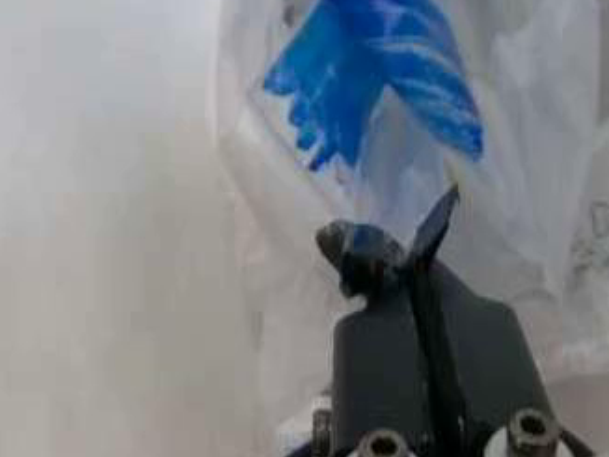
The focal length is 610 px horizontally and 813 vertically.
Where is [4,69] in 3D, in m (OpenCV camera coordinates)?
(-0.281, -0.110, 0.594)

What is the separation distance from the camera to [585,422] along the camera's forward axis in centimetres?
48.7

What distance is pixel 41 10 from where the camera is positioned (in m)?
0.557

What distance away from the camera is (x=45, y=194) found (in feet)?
2.057

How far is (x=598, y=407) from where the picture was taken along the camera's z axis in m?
0.478

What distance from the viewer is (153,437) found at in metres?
0.692

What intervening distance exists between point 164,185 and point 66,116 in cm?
10.7

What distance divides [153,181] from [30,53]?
14.1cm

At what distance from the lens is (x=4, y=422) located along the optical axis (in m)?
0.780

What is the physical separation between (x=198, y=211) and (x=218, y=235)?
0.082 ft

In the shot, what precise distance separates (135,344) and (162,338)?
0.125 ft

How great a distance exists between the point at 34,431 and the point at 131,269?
0.272 m

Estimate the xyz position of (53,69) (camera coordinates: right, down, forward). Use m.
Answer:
(-0.228, -0.107, 0.573)

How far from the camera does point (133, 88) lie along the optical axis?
547 mm

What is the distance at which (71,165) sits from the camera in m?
0.601

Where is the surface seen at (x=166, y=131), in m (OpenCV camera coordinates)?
(-0.121, -0.063, 0.549)

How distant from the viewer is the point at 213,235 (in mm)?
566
